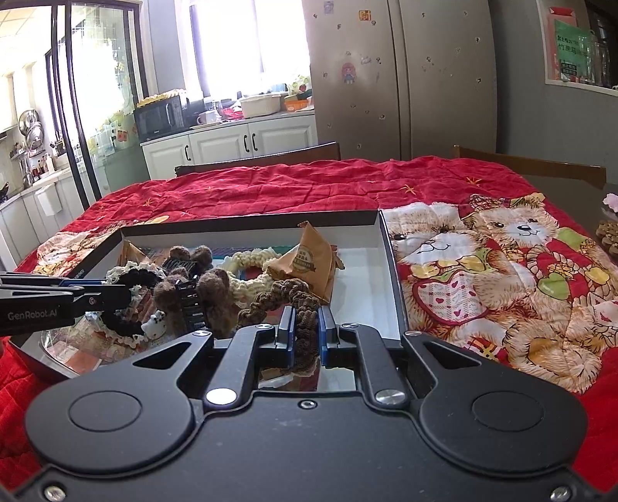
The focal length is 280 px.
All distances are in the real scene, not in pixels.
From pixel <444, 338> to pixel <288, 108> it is 181.7 cm.
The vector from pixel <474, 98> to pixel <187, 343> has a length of 147.0 cm.
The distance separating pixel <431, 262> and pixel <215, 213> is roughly 30.3 cm.
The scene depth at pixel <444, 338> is 17.2 cm.
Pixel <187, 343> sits 7.9 cm from the camera.
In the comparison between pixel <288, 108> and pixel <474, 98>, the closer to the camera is pixel <474, 98>.
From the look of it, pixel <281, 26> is 168.7 cm from the camera.
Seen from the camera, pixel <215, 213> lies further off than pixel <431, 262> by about 16.4 cm.
